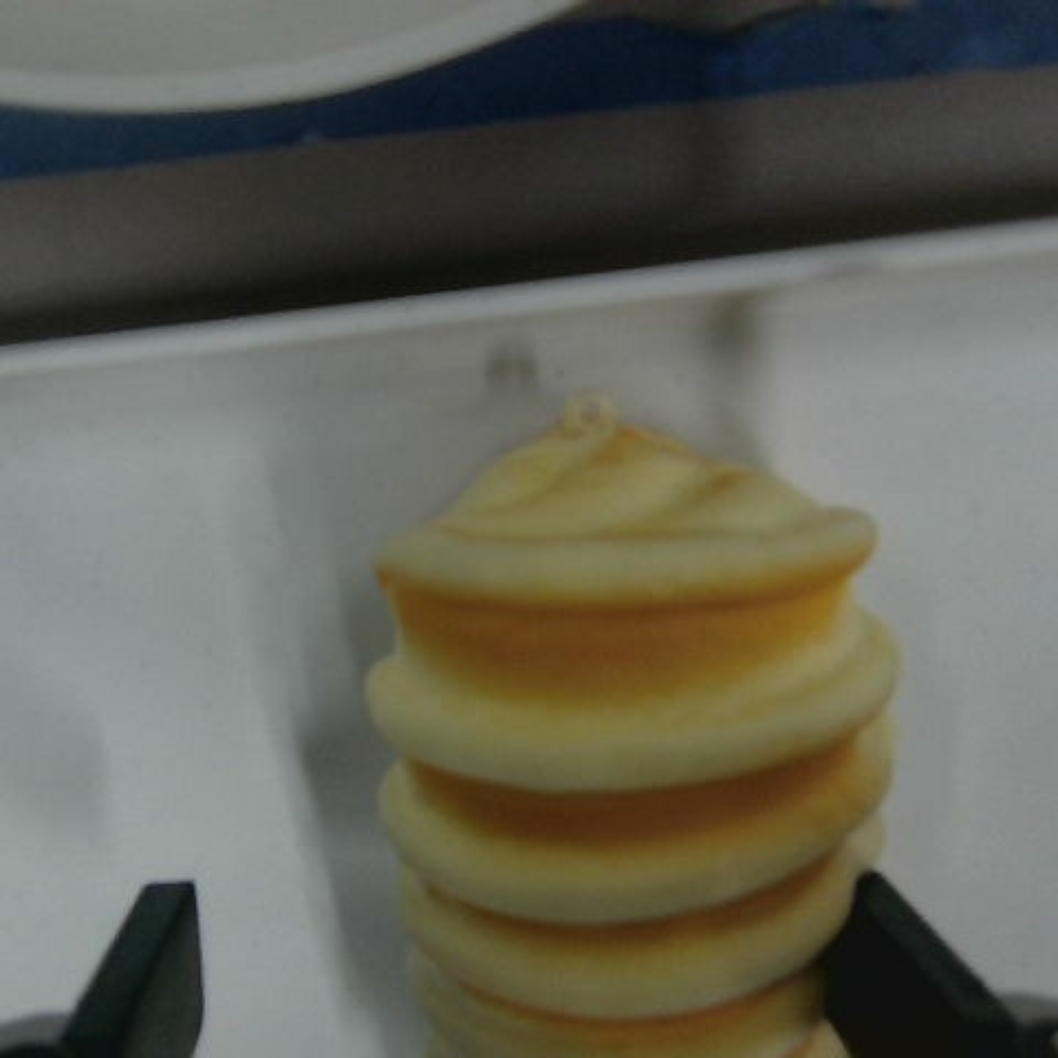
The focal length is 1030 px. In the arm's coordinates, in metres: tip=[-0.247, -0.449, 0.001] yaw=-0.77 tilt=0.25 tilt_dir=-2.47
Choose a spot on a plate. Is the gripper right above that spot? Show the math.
Plate: pixel (42, 54)
Going straight down, the gripper lands at: (501, 870)
Error right in the picture: about -0.045 m
Error up in the picture: about 0.119 m
Picture right, in the arm's axes = (cos(yaw), sin(yaw)) = (cos(-0.77), sin(-0.77)) = (0.718, -0.696)
Picture up, in the arm's axes = (-sin(yaw), cos(yaw)) = (0.696, 0.718)
Move = error right * picture right + error up * picture up = -0.045 * (0.718, -0.696) + 0.119 * (0.696, 0.718) = (0.051, 0.117) m
Target = tip + move = (-0.247, -0.449) + (0.051, 0.117) = (-0.196, -0.332) m
Length of the move = sqrt(0.051^2 + 0.117^2) = 0.128 m
Lined up (within 0.02 m)? 0.128 >= 0.02, so no
